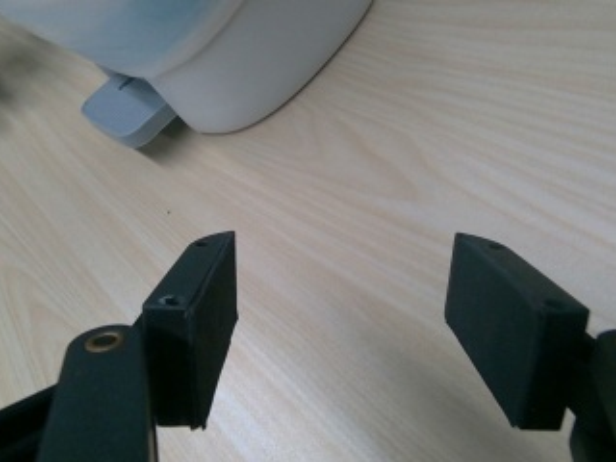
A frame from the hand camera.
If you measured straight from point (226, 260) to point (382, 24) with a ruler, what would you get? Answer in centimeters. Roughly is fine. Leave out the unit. 22
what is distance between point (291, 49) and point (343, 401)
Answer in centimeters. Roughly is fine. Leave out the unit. 18
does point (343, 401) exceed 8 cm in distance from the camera Yes
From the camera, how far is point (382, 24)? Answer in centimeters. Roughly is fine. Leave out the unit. 25
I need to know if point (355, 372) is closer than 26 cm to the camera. Yes
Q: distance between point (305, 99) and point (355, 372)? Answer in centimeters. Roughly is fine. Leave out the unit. 16
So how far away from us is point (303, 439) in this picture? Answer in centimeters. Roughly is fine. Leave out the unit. 16
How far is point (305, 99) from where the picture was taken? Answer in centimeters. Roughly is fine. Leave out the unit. 25
